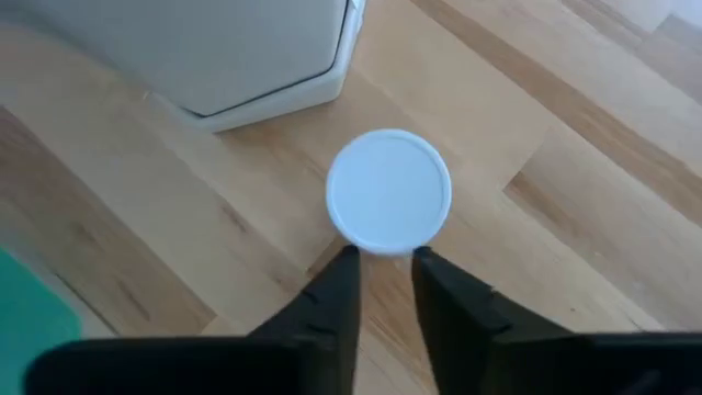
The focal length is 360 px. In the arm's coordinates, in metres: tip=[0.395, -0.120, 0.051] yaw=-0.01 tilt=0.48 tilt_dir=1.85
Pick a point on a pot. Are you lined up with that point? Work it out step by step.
Pot: pixel (219, 55)
Spot straight below the gripper: (392, 258)
Offset right in the picture ≈ -0.050 m
Offset up in the picture ≈ 0.060 m
Picture right, in the arm's axes = (cos(yaw), sin(yaw)) = (cos(-0.01), sin(-0.01)) = (1.000, -0.010)
Picture up, in the arm's axes = (-sin(yaw), cos(yaw)) = (0.010, 1.000)
Move = offset right × picture right + offset up × picture up = -0.050 × (1.000, -0.010) + 0.060 × (0.010, 1.000) = (-0.049, 0.060) m
Goal = tip + move = (0.395, -0.120) + (-0.049, 0.060) = (0.346, -0.060) m
Length of the move = √((-0.049)² + 0.060²) = 0.077 m
Lined up (within 0.02 m)? 0.077 ≥ 0.02, so no
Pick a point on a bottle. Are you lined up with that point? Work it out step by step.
Bottle: pixel (391, 189)
Spot straight below the gripper: (392, 258)
Offset right in the picture ≈ 0.000 m
Offset up in the picture ≈ 0.020 m
Picture right, in the arm's axes = (cos(yaw), sin(yaw)) = (cos(-0.01), sin(-0.01)) = (1.000, -0.010)
Picture up, in the arm's axes = (-sin(yaw), cos(yaw)) = (0.010, 1.000)
Move = offset right × picture right + offset up × picture up = 0.000 × (1.000, -0.010) + 0.020 × (0.010, 1.000) = (0.000, 0.020) m
Goal = tip + move = (0.395, -0.120) + (0.000, 0.020) = (0.395, -0.100) m
Length of the move = √(0.000² + 0.020²) = 0.02000 m
Lined up (within 0.02 m)? 0.02000 ≥ 0.02, so no
